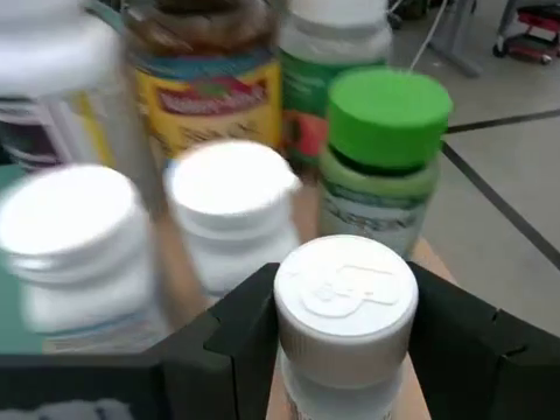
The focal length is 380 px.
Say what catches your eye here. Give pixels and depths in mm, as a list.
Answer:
- white-capped bottle [345,292]: 84 mm
- cap [340,357]: 79 mm

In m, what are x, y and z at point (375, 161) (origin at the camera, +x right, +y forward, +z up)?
(0.034, 0.134, 0.017)

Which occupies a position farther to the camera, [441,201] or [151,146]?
[441,201]

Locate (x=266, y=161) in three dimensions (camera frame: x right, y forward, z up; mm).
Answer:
(-4, 127, 16)

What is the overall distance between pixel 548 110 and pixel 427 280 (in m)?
2.79

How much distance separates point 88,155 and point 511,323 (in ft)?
0.58

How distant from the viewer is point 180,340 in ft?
0.21

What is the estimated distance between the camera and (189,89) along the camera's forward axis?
0.17m

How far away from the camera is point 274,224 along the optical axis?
4.73 inches

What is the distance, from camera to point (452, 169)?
1.87 metres

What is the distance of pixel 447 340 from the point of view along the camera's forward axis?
7.2cm

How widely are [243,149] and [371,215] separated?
56 mm

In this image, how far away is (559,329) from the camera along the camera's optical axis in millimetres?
1258

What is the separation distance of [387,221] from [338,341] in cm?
8.0

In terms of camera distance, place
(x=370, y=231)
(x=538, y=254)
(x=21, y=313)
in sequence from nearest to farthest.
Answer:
(x=370, y=231) < (x=21, y=313) < (x=538, y=254)

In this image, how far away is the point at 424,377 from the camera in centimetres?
8.4

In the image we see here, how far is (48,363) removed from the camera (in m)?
0.04

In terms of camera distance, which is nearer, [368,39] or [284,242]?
[284,242]
